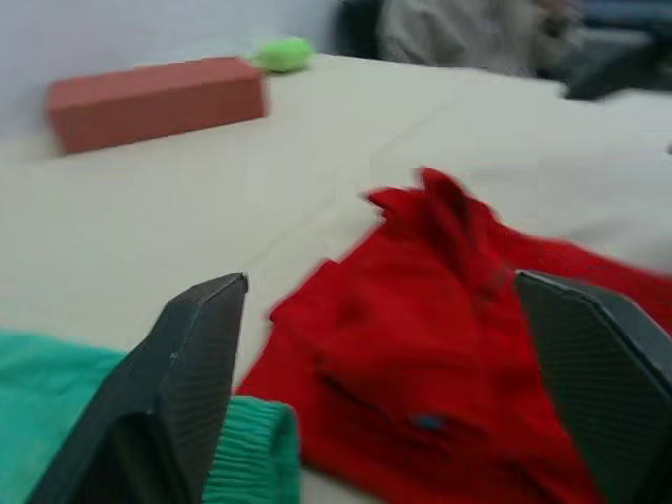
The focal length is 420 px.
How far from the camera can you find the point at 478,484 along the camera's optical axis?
15.5cm

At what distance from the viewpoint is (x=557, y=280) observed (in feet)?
0.281

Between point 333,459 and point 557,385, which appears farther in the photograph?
point 333,459

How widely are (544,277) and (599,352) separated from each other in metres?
0.023

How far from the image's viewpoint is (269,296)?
10.38 inches

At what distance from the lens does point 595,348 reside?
0.071 metres

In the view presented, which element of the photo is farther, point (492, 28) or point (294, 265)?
point (492, 28)

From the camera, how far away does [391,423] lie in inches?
6.65

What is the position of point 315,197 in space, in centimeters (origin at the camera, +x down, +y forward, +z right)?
(-4.8, 36.9, -1.9)

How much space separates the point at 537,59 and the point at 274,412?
37.84 inches

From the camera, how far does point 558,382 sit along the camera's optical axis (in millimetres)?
84

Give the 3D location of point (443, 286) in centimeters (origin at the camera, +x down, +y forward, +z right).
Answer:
(2.0, 23.3, 6.0)

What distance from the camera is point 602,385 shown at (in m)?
0.069

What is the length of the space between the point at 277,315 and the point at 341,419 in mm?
82

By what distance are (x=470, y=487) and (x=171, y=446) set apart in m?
0.136

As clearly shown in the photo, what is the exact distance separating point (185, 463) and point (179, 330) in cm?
2.0

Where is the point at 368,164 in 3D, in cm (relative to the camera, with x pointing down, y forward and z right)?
(-8.9, 42.4, 3.2)

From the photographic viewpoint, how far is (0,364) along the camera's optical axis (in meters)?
0.209

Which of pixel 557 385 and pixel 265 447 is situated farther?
pixel 265 447

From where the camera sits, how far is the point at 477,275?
238 mm

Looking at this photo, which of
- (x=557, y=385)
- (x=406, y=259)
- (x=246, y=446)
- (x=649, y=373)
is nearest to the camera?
(x=649, y=373)

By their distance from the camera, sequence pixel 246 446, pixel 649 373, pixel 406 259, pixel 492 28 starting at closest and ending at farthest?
pixel 649 373, pixel 246 446, pixel 406 259, pixel 492 28

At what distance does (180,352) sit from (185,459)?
1.6cm
